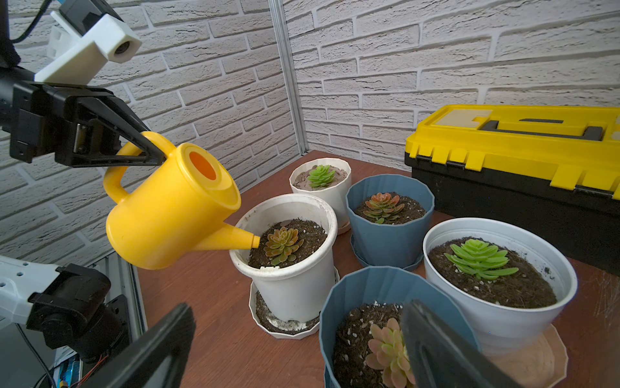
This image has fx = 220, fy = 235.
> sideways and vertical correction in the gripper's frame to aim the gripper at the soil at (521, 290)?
right by 24.4 centimetres; down by 11.0 centimetres
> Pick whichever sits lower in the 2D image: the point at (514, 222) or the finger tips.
the finger tips
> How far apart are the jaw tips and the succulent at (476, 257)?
approximately 26.9 centimetres
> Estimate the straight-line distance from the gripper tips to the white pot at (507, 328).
approximately 24.2 centimetres
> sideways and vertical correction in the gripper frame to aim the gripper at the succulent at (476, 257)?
right by 21.0 centimetres; down by 9.4 centimetres
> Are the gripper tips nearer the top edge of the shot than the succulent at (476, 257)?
no
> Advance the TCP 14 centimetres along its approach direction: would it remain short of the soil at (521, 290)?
no
